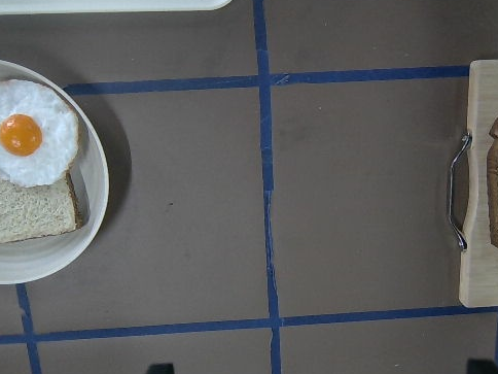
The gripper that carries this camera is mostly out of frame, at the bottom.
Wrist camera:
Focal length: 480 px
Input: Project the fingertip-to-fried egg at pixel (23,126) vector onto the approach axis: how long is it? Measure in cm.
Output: 25.0 cm
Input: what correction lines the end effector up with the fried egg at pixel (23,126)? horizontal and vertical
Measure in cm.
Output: Left by 22.9 cm; up by 9.1 cm
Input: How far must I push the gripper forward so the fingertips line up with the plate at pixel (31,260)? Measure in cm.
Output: 28.0 cm
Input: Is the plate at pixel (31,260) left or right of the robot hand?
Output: Left
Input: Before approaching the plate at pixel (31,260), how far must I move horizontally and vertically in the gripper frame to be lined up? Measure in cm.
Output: Left by 24.5 cm; down by 3.0 cm
